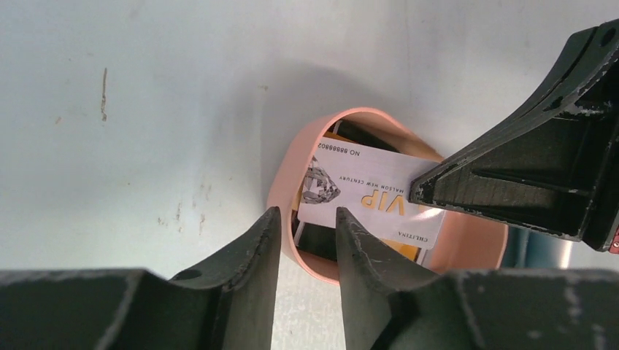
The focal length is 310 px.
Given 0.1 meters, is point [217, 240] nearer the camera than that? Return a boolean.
false
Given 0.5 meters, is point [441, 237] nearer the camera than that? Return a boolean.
true
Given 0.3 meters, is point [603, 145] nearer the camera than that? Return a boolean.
true
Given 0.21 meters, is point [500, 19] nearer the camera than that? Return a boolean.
false
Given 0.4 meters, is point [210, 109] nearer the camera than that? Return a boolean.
true
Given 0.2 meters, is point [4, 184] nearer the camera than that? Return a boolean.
true
